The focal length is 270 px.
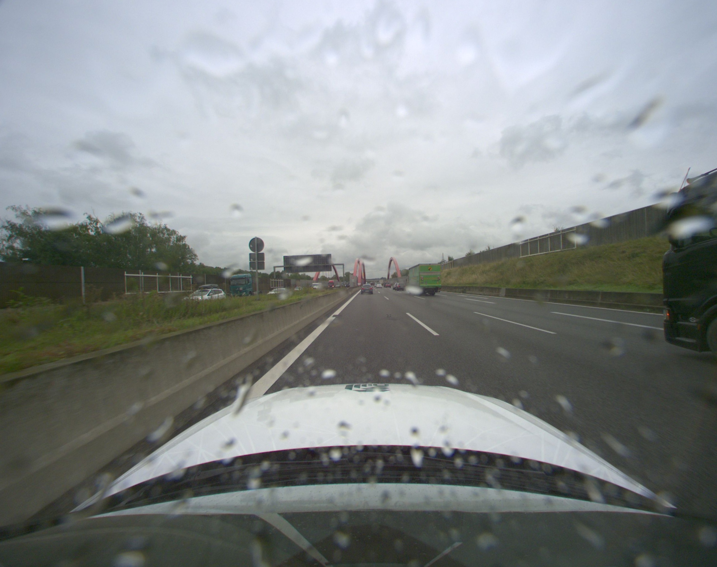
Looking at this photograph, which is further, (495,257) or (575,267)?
(495,257)

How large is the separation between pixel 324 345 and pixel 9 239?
6050 centimetres

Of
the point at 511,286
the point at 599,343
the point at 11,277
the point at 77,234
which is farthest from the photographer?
the point at 77,234

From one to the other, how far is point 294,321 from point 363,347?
3.21m

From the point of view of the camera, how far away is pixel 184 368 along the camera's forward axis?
11.5 feet

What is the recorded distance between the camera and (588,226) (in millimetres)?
27456

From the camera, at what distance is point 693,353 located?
18.8ft

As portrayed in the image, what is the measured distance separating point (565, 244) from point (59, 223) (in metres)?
71.0

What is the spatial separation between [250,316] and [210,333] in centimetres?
144

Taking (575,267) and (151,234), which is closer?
(575,267)

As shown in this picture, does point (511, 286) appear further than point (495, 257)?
No

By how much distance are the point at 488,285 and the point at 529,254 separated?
7295 mm

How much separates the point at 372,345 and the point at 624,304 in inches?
628

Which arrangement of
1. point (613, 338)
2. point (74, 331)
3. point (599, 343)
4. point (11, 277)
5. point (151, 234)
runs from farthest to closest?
point (151, 234), point (11, 277), point (613, 338), point (599, 343), point (74, 331)

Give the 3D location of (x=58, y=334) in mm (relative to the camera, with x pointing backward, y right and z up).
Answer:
(-4004, -4547, -767)

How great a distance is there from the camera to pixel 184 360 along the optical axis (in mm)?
3487

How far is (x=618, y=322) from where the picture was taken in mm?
9841

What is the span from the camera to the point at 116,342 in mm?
2888

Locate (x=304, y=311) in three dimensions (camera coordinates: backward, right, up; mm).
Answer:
(-10302, -2257, -1102)

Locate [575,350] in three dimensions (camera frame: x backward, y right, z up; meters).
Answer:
(-5.86, 4.63, -1.48)

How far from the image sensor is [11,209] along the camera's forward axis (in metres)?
41.8

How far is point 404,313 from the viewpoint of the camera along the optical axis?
44.7ft

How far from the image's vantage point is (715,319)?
191 inches
